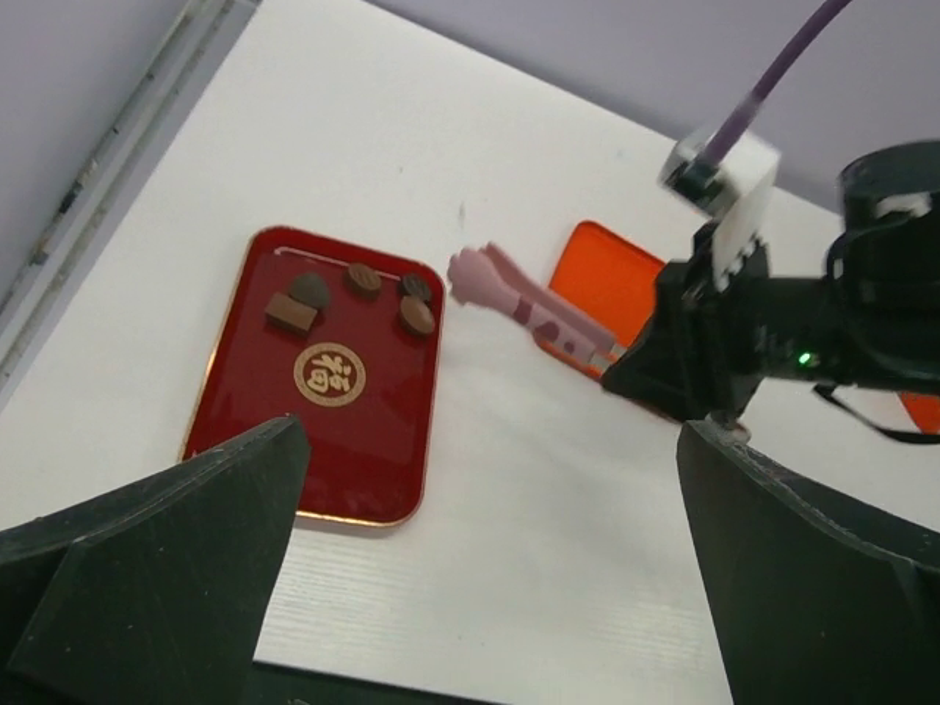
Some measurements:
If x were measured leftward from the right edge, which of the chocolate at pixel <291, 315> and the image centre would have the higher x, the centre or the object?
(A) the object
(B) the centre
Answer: (A)
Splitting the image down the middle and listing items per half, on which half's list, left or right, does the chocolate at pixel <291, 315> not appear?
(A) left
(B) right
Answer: (B)
